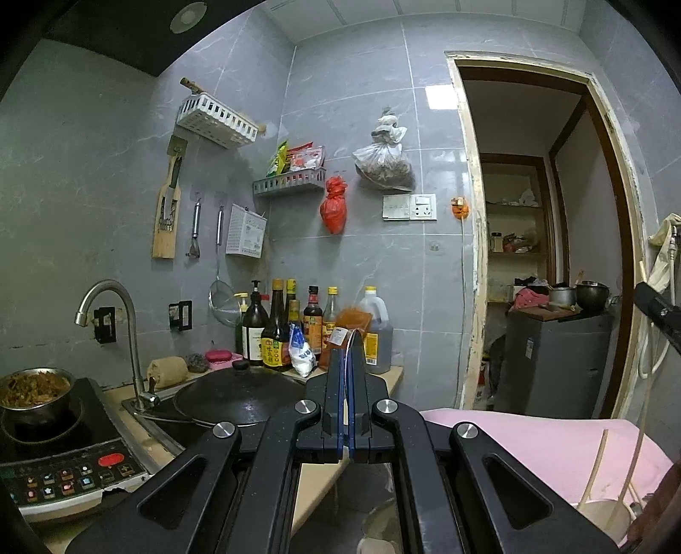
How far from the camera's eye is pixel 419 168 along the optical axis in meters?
0.767

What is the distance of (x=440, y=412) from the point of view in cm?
45.5

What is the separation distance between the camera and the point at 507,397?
121.2 centimetres

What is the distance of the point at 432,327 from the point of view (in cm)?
76.3

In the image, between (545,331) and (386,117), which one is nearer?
(386,117)

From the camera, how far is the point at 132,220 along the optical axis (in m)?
0.467

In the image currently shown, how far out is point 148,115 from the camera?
17.03 inches

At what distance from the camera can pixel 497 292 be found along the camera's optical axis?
5.799 ft

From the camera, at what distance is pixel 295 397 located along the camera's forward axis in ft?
1.539

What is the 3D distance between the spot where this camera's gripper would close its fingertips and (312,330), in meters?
0.713

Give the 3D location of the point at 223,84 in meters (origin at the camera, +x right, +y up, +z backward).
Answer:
(-0.418, 0.715, -0.639)

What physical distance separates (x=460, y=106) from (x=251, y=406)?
108.4cm

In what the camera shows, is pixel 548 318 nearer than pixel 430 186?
No

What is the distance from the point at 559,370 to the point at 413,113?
126.5 centimetres

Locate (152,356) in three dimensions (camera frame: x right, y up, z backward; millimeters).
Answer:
(-492, -177, -530)

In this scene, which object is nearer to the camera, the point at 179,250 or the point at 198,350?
the point at 179,250

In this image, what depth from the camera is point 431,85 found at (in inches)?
28.79

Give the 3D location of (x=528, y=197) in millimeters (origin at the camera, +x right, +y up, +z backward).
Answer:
(1514, 727, -1633)

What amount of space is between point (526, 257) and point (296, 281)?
1.843 m

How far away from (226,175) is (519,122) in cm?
202.0

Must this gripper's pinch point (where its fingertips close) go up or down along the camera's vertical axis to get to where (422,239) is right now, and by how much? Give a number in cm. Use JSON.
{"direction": "up", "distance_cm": 18.4}

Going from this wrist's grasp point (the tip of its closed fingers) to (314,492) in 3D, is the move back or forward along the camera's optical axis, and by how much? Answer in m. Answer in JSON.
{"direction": "forward", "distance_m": 0.127}

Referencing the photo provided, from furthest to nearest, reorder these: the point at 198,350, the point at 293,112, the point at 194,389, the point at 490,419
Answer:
the point at 293,112
the point at 198,350
the point at 194,389
the point at 490,419

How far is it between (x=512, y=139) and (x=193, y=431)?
2556mm

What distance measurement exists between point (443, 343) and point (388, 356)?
177 mm

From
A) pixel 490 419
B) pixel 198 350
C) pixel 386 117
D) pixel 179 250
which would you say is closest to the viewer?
pixel 490 419

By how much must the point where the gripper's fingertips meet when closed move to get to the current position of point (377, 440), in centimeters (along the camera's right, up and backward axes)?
(1.1, -1.1, 6.1)
